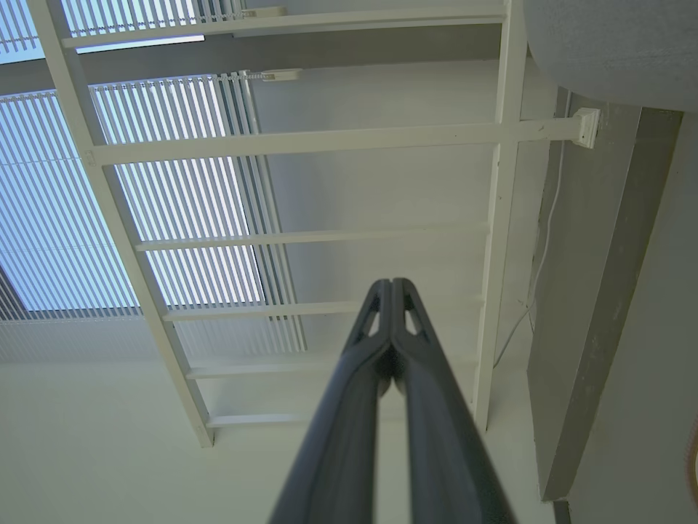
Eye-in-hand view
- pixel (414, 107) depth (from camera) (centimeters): 85.4
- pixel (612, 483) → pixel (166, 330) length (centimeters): 108.3
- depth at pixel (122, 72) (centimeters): 80.2
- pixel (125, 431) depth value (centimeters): 112.7
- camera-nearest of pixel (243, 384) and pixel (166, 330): pixel (166, 330)
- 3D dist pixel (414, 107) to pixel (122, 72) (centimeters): 66.0
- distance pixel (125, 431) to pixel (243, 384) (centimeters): 39.0
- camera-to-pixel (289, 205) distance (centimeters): 98.4
